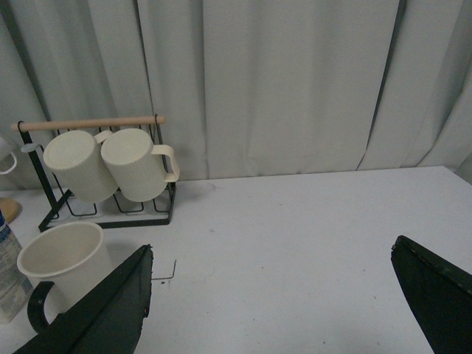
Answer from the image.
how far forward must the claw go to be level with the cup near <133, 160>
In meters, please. 0.301 m
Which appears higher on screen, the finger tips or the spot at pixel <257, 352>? the finger tips
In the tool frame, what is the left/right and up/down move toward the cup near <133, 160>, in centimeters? 15.5 cm to the left and 11.5 cm down
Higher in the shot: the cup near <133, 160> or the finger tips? the cup near <133, 160>
